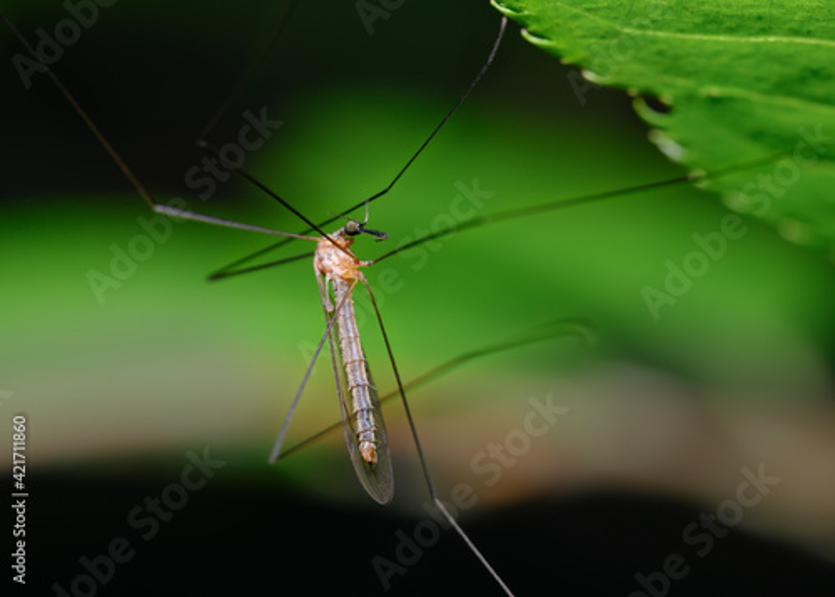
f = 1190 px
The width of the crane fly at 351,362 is three millimetres.
